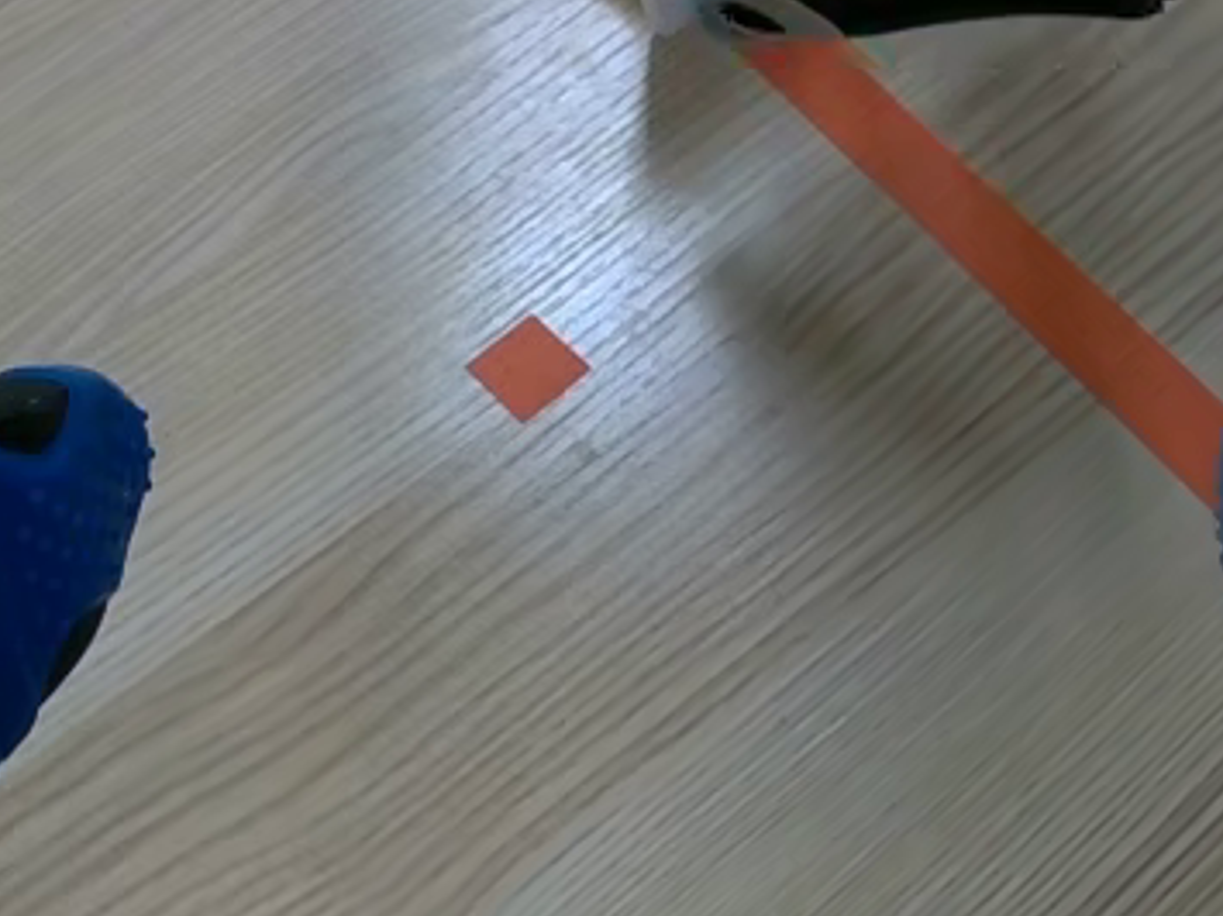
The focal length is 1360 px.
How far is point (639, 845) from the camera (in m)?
0.265
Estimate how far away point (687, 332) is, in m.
0.307
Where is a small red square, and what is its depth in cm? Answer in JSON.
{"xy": [532, 363], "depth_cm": 30.6}
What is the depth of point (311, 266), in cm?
32.1
